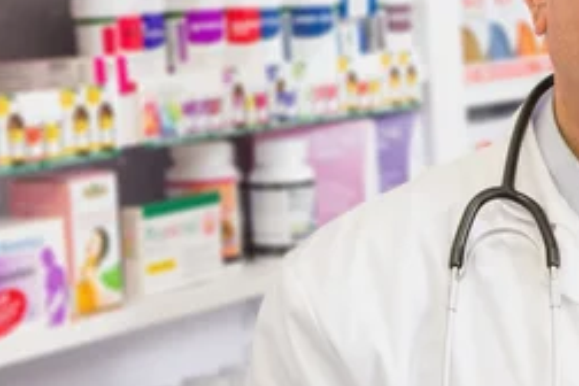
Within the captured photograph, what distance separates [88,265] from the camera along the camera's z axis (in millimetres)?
2384

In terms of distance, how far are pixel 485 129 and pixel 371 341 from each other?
57.4 inches

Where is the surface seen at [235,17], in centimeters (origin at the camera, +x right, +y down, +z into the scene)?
(-9, -28, 253)

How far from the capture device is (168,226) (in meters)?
2.51

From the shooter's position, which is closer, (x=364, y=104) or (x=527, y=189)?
(x=527, y=189)

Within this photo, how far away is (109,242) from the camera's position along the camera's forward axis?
2415 mm

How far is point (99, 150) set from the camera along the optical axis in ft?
7.76

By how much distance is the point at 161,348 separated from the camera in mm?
2865

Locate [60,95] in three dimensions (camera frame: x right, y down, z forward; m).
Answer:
(-0.33, -0.14, 2.30)

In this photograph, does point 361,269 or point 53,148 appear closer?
point 361,269

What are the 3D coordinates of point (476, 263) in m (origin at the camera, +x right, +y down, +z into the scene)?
(0.22, 0.08, 1.84)

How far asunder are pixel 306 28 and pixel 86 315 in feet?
2.02

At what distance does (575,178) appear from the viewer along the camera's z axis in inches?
74.5

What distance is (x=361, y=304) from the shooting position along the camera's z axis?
1.81 meters

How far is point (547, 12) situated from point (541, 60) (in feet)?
4.27

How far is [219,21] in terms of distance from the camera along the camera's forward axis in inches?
98.8

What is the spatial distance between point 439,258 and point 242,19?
2.65 feet

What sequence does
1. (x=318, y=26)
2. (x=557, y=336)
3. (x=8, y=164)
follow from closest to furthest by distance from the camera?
(x=557, y=336), (x=8, y=164), (x=318, y=26)

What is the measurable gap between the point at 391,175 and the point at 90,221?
2.19ft

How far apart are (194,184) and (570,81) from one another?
3.00 ft

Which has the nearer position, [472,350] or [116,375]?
[472,350]

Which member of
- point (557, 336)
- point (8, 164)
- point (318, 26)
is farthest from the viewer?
point (318, 26)

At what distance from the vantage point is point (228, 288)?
8.41ft
